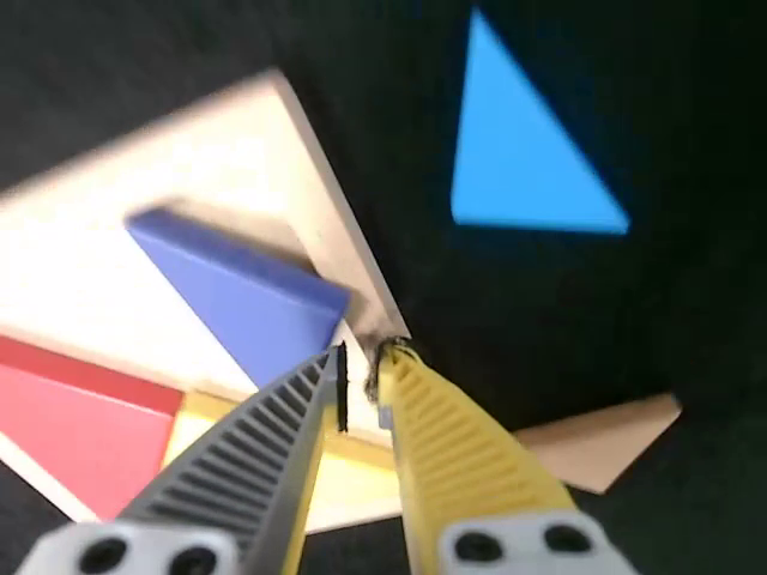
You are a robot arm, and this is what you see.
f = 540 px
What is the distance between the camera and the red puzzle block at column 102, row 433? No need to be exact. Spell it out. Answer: fourteen centimetres
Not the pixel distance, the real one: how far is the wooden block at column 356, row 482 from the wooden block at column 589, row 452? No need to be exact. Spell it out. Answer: six centimetres
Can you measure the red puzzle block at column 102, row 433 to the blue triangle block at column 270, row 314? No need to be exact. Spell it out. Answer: six centimetres
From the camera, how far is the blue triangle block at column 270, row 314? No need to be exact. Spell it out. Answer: eleven centimetres
